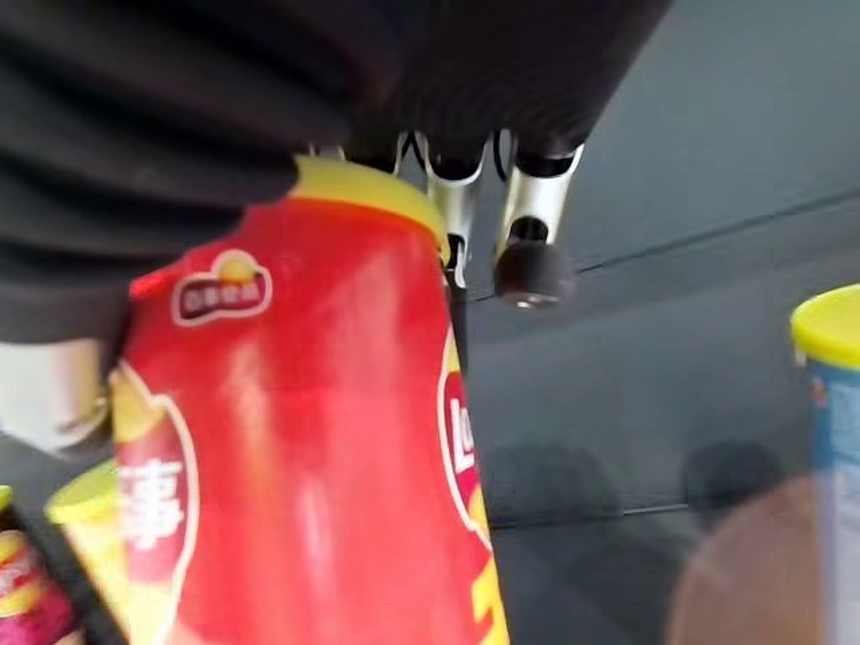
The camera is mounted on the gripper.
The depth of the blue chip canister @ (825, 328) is 14.1 cm.
